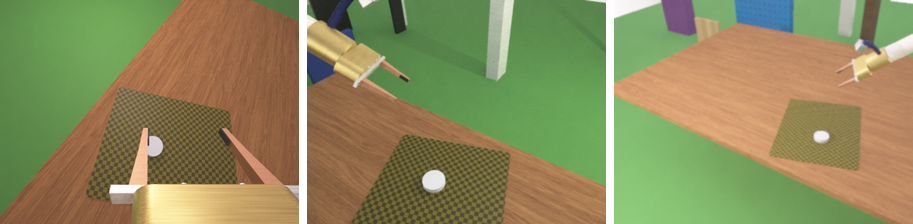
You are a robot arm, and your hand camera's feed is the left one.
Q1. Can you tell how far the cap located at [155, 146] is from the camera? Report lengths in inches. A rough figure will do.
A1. around 16 in

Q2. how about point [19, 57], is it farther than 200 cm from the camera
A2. no

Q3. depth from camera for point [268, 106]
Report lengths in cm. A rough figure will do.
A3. around 55 cm

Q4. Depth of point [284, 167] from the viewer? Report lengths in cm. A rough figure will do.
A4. around 45 cm

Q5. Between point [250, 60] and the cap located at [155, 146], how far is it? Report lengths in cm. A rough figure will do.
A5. around 63 cm

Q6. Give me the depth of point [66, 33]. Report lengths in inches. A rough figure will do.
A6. around 57 in

